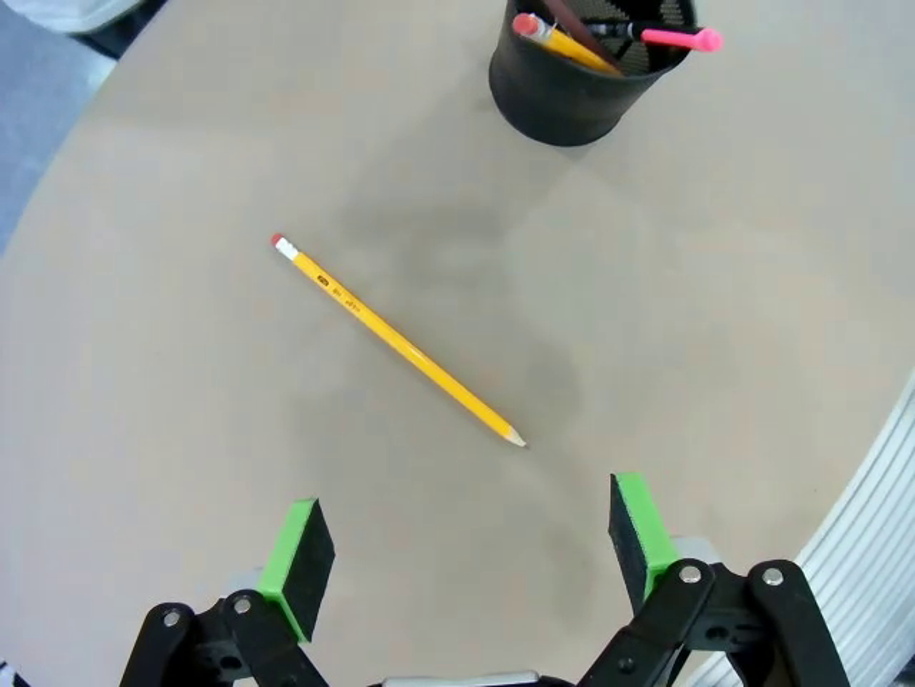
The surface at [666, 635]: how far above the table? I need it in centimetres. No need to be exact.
22
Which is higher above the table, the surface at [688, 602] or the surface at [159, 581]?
surface at [688, 602]
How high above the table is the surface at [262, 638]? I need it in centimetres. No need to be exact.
21
